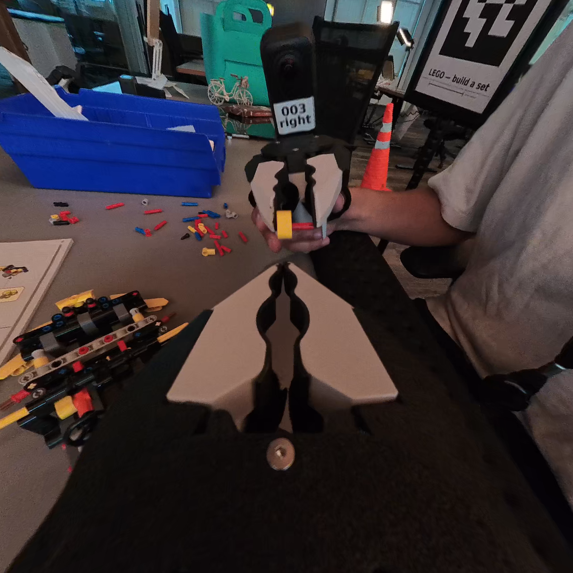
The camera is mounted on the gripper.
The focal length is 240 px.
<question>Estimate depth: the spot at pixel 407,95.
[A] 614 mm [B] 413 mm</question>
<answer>A</answer>
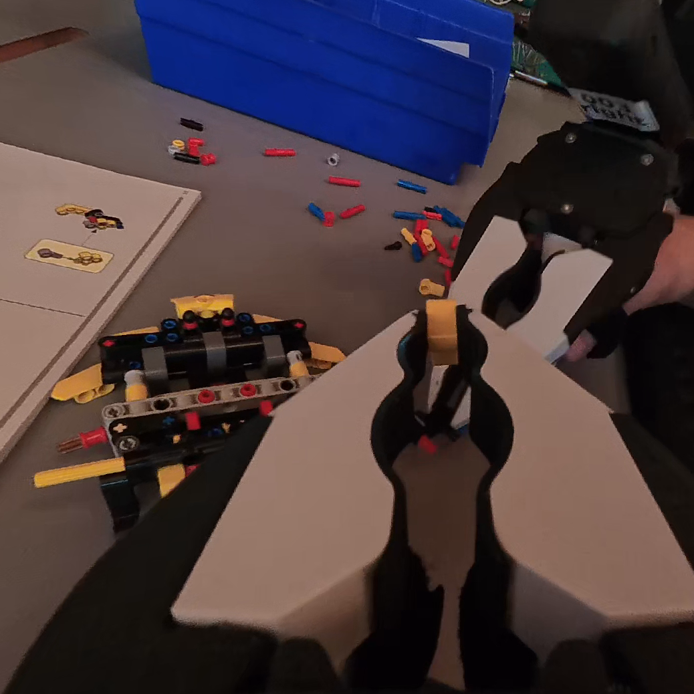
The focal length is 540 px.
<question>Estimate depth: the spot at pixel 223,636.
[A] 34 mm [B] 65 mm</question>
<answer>B</answer>
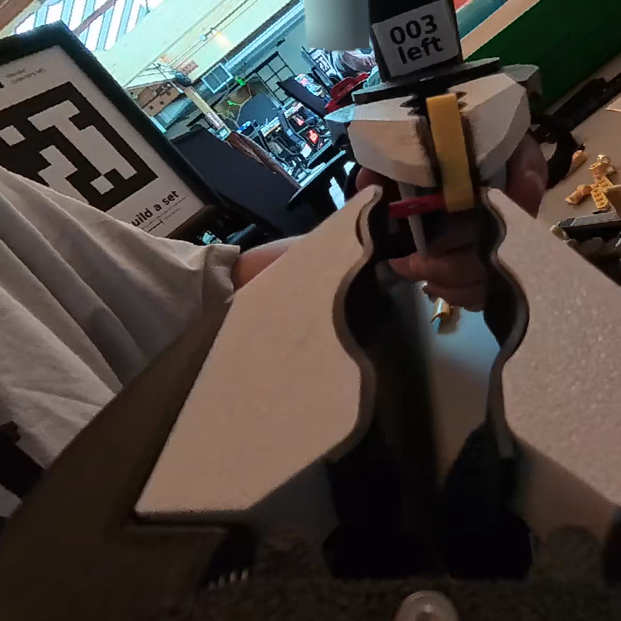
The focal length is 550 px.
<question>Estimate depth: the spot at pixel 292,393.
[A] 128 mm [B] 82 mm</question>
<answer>B</answer>
